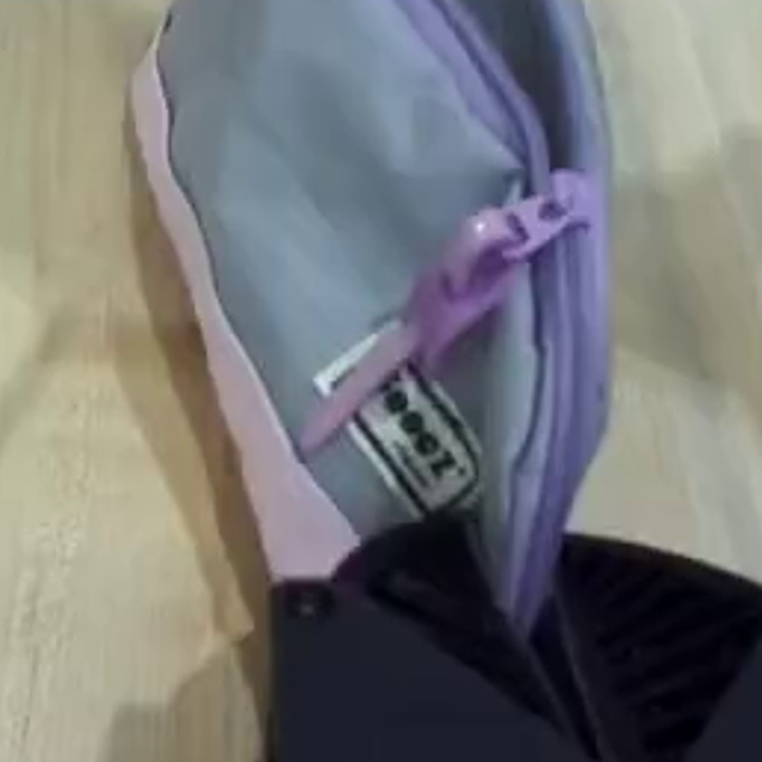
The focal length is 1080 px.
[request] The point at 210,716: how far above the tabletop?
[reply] Approx. 0 centimetres.
